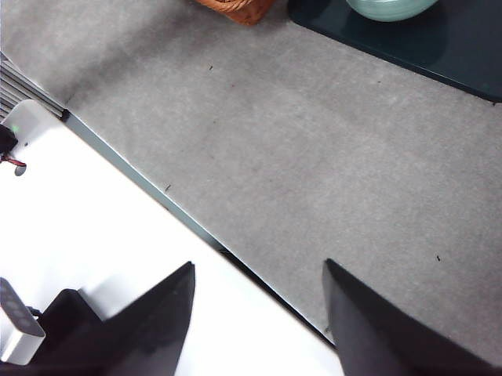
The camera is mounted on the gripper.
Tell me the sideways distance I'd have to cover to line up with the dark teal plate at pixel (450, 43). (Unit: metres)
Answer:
Right 0.187 m.
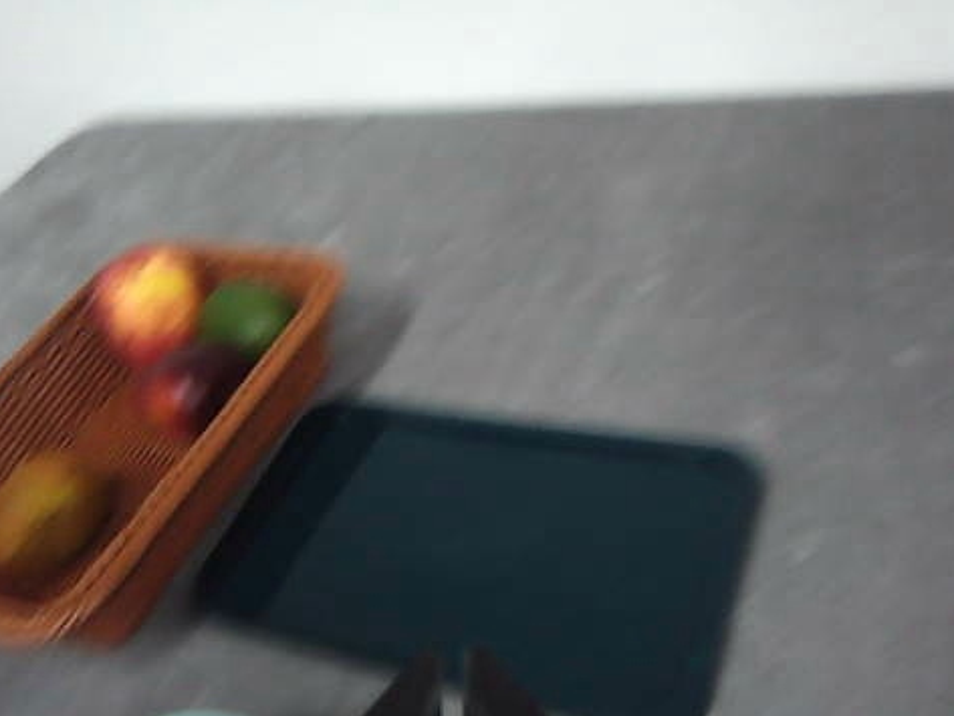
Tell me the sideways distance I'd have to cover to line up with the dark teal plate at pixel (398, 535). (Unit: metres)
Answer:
Left 0.026 m.
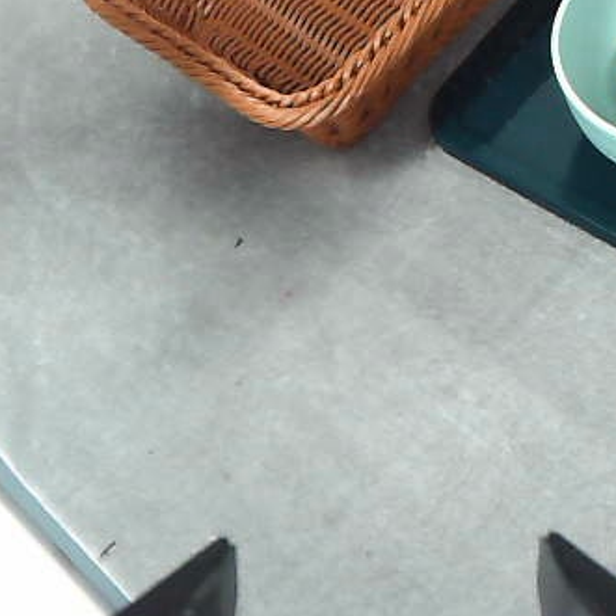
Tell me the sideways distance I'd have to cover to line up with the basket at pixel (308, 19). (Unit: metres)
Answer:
Left 0.040 m.
